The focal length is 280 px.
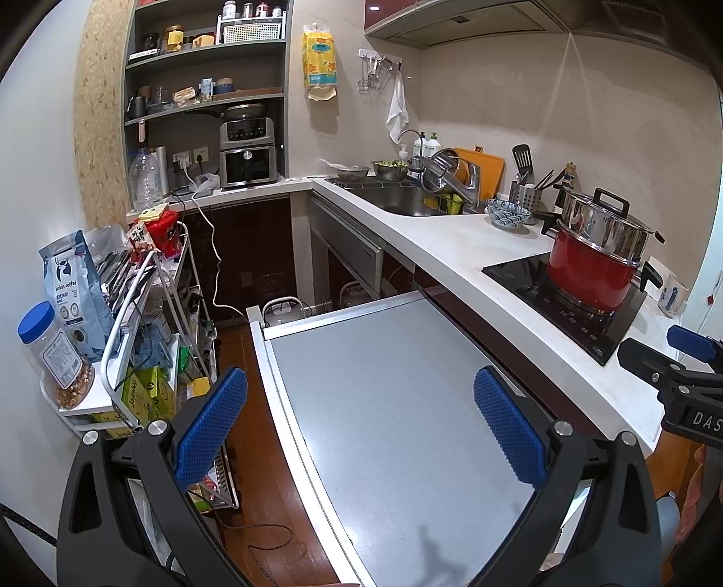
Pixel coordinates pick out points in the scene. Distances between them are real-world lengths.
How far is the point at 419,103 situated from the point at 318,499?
5.395 ft

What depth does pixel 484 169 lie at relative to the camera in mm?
974

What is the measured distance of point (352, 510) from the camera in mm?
253

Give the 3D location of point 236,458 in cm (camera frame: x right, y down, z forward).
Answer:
(-49.4, 65.7, 89.6)

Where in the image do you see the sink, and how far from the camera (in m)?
(398, 198), 1.279 m

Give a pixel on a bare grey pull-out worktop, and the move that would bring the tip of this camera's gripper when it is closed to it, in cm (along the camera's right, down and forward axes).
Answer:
[388,398], offset (4.5, 12.1, 26.7)

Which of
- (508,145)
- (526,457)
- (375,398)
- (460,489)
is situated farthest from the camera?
(508,145)

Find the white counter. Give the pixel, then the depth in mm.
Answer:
(457, 252), 556 mm

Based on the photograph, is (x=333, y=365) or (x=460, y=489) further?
(x=333, y=365)

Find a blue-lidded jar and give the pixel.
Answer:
[54,356]

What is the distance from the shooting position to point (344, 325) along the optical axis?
539 mm

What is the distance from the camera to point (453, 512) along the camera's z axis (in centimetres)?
24.3

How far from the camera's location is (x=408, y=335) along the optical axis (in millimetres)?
515

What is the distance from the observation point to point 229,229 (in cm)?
120.2

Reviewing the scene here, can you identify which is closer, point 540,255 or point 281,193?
point 540,255

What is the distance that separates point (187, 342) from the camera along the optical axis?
829mm

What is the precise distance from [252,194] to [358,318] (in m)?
0.872

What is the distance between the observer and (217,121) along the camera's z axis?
106.8cm

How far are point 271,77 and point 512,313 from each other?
4.712 feet

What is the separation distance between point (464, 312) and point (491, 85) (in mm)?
1023

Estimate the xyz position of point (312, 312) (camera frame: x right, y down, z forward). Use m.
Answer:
(-0.271, 0.100, 1.588)

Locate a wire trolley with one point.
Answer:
(144, 307)
